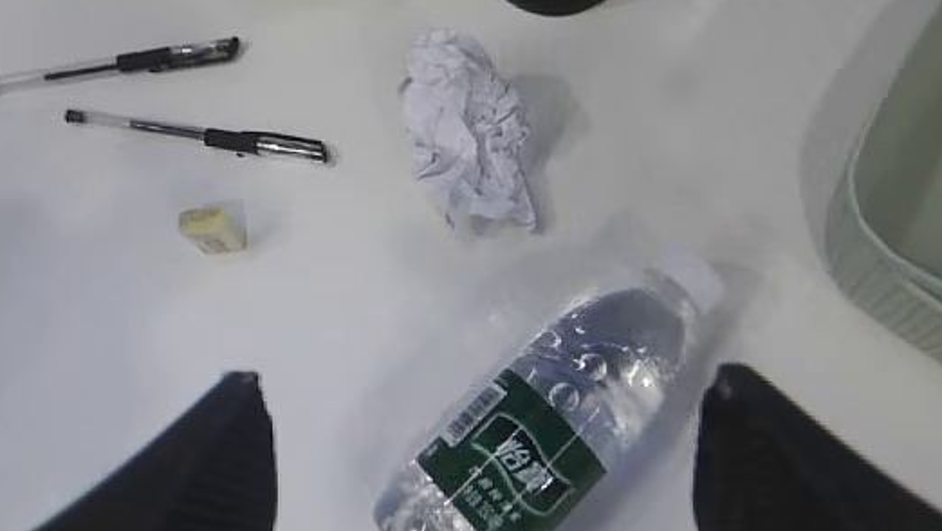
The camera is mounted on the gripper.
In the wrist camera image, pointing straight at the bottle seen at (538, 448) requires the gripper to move down.
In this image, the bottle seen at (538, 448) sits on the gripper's right.
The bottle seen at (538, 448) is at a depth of three hundred fifty millimetres.
